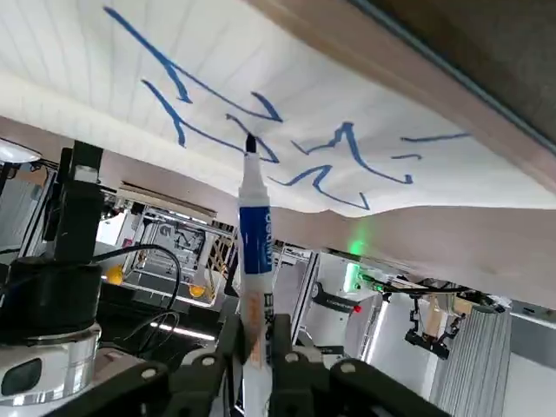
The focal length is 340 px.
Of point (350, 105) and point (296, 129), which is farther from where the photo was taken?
point (296, 129)

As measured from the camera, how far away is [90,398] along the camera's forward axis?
9.1 cm

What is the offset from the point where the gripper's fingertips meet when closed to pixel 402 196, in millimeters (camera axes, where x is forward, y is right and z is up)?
(1, 66, 61)

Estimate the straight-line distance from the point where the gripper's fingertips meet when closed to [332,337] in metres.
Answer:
0.76

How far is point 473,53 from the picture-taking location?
65 millimetres

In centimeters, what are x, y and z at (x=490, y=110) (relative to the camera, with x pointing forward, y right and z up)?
(7.7, 4.9, 2.3)

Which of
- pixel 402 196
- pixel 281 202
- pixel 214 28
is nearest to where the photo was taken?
pixel 214 28

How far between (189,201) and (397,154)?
2.190 ft

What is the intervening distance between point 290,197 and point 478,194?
122 millimetres

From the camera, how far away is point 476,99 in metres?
0.07

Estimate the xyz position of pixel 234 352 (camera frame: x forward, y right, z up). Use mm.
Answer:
(121, -16, -51)

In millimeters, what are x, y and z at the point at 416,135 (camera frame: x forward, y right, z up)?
(96, 39, 21)

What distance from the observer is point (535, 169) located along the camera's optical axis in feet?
0.31

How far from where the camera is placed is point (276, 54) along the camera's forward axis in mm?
78

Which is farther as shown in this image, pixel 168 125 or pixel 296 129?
pixel 168 125

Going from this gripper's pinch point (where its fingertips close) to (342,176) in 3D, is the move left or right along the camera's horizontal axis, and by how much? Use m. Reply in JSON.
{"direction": "right", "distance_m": 0.038}

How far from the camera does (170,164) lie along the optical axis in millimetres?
257

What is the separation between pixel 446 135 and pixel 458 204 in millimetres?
63

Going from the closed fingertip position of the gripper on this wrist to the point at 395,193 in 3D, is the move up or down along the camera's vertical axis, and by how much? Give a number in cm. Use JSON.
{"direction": "up", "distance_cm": 6.2}

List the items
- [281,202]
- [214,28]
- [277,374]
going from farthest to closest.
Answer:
[281,202] → [277,374] → [214,28]

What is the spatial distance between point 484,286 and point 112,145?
0.55 metres

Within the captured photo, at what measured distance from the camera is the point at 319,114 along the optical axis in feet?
0.34

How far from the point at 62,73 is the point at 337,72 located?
11.4cm

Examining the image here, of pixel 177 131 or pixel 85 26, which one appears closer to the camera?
pixel 85 26

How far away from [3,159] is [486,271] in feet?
2.83

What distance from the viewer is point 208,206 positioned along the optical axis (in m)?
0.70

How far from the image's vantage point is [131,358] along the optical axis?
1.276 feet
